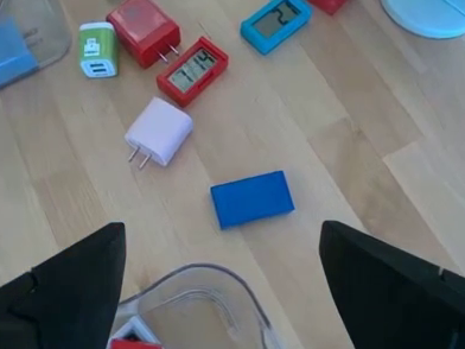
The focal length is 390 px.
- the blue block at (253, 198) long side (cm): 6.3
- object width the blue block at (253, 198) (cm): 3.4
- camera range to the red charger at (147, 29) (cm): 35.5
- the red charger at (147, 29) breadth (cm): 6.3
